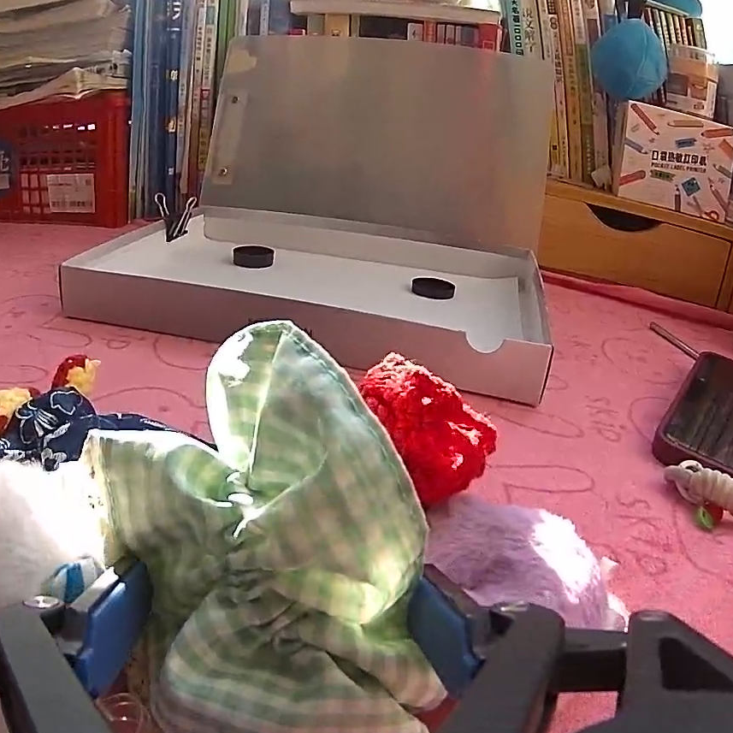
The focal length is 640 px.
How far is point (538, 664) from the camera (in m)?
0.074
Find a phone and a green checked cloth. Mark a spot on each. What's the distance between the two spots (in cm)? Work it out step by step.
Phone: pixel (730, 419), depth ~ 29.7 cm
Green checked cloth: pixel (278, 546), depth ~ 11.3 cm
Gap in the image plane ~ 25.7 cm
Depth gap = 29.7 - 11.3 = 18.4 cm
Total distance = sqrt(gap in the image plane**2 + depth gap**2) = sqrt(25.7**2 + 18.4**2) = 31.6 cm
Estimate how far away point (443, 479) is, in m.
0.183
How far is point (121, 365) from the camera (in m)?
0.341
